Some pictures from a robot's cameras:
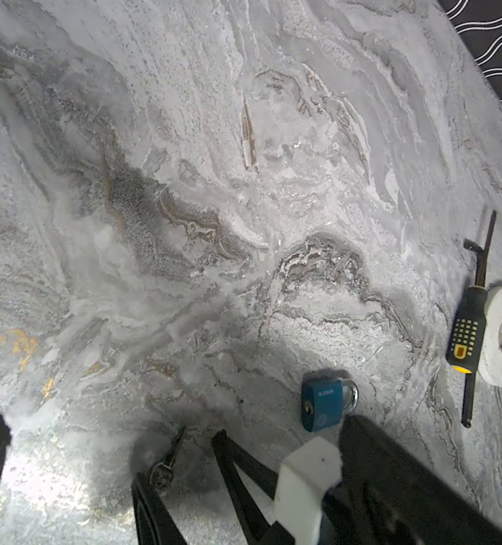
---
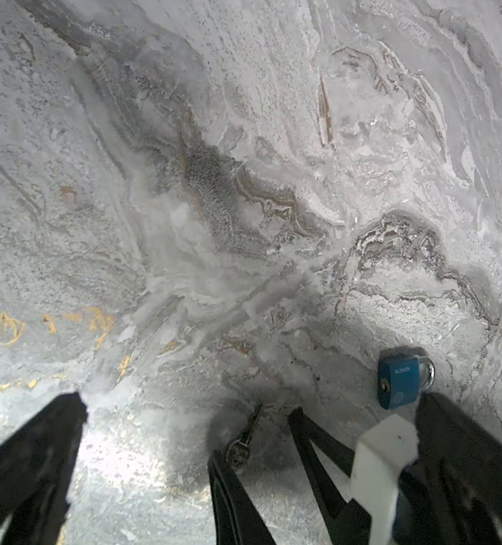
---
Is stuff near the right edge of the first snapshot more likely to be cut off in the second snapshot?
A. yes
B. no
A

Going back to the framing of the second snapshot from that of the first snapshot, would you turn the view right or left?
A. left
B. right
A

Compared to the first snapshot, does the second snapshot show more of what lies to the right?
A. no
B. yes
A

